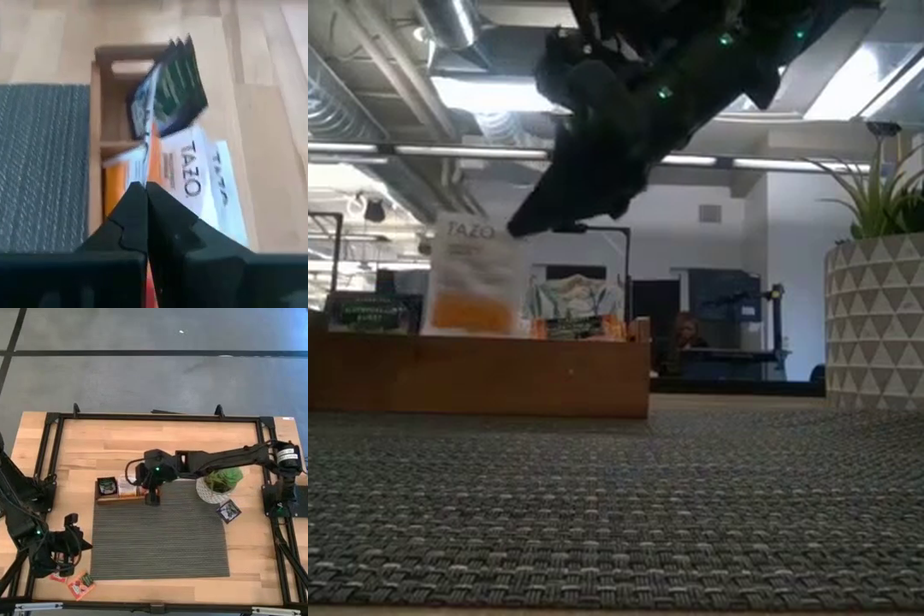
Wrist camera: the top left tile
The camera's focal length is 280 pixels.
The surface at <51, 85> is at a depth of 10.9 in.
The scene depth at the dark sachet at <171, 81> is 8.1 in.
Of the surface at <85, 278> and the surface at <184, 245>, the lower depth value goes to the surface at <85, 278>.
Comparing the surface at <242, 74> and the surface at <291, 199>, the smaller distance from the camera belongs to the surface at <291, 199>.
The distance from the camera to the surface at <100, 33> is 12.6 in.
Seen from the camera, the surface at <5, 176> lies at a depth of 8.9 in.
Measured point to point, the surface at <242, 74> and the dark sachet at <171, 81> are 5.5 in apart.
